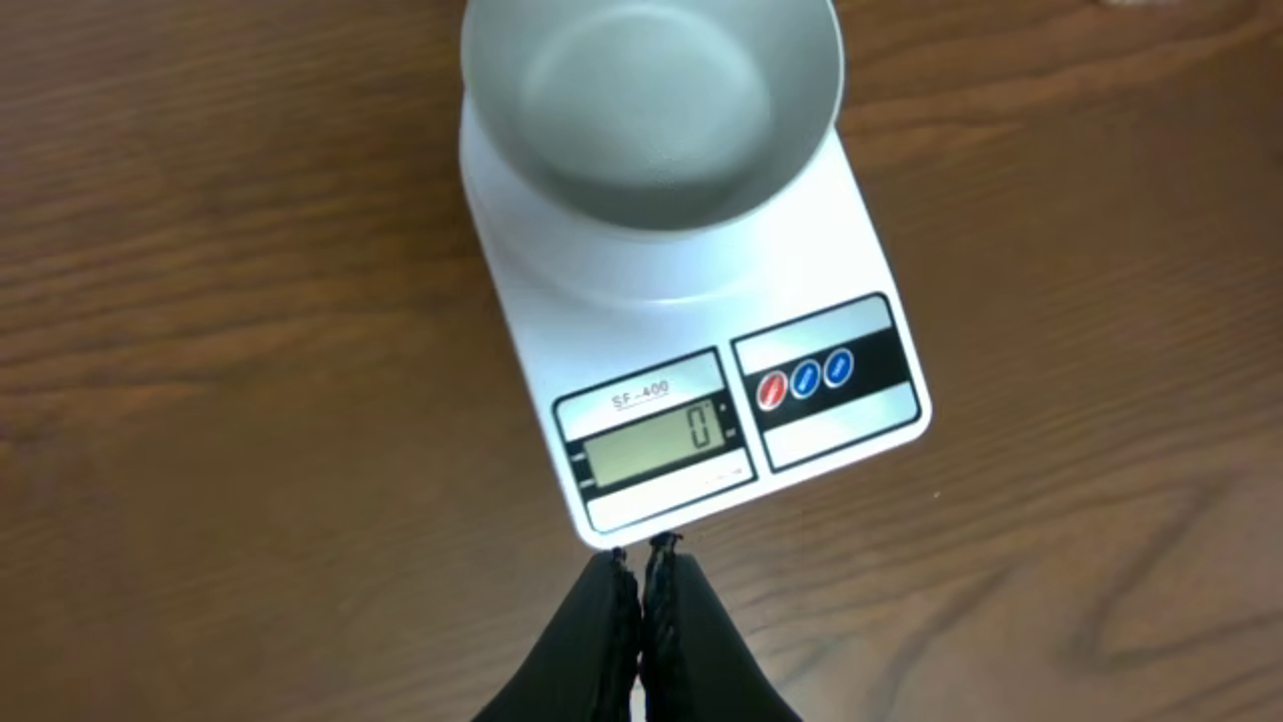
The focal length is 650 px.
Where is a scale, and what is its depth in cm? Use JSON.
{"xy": [714, 343], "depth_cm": 25.5}
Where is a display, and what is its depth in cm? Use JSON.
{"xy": [674, 434], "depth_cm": 25.2}
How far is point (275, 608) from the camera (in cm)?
25.0
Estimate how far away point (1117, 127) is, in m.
0.306
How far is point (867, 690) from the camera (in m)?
0.264
